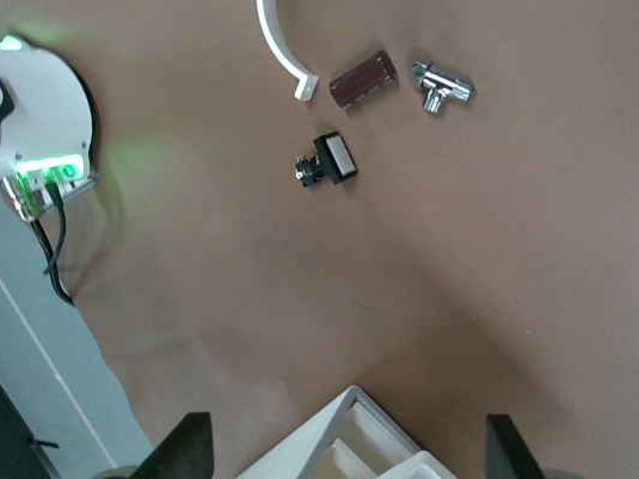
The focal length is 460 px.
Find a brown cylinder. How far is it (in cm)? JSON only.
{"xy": [362, 79], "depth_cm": 44.0}
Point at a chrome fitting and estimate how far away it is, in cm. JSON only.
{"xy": [440, 84], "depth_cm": 42.0}
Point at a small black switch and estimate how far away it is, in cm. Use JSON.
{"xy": [327, 161], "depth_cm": 47.2}
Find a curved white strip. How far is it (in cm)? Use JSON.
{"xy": [274, 38], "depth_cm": 46.1}
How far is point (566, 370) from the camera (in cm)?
49.7
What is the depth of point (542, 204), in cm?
44.6
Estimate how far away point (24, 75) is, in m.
0.536
